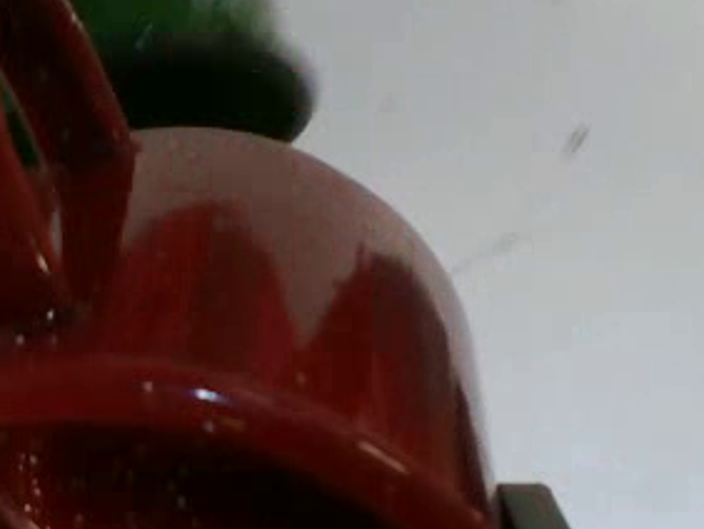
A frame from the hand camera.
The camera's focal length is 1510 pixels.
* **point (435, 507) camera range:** 0.125 m
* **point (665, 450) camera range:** 0.470 m
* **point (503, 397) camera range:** 0.473 m
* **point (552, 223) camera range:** 0.488 m
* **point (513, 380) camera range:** 0.475 m
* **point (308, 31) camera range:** 0.506 m
